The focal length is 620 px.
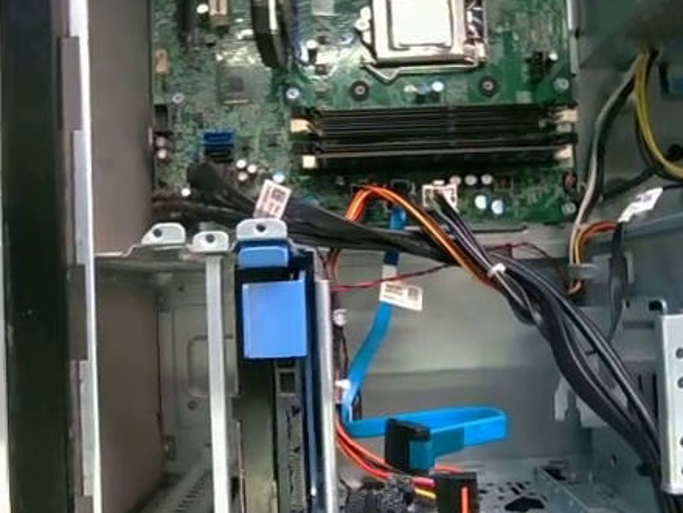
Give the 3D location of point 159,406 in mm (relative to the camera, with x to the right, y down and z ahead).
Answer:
(-105, 86, 349)

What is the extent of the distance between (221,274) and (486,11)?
0.805 feet

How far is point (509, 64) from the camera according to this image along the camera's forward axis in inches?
14.28

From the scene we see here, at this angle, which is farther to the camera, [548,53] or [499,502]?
[548,53]

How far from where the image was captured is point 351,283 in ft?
1.191

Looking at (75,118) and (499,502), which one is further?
(499,502)

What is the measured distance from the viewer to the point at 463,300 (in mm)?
372

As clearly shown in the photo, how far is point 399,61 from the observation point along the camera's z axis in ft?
1.176

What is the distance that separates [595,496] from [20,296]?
0.967 ft

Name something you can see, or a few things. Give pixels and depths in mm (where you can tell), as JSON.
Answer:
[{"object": "blue flat cable", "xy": [441, 434]}, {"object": "disk", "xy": [275, 412], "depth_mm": 217}]

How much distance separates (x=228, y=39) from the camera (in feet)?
1.185

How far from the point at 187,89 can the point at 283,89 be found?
0.056 meters

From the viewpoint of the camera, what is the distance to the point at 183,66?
0.360 m

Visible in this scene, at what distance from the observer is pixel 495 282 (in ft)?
0.979

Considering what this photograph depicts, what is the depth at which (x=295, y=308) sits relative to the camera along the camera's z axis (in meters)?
0.213

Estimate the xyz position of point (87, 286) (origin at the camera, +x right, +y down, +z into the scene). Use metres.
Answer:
(-0.084, 0.010, 0.202)

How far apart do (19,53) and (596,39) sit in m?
0.296
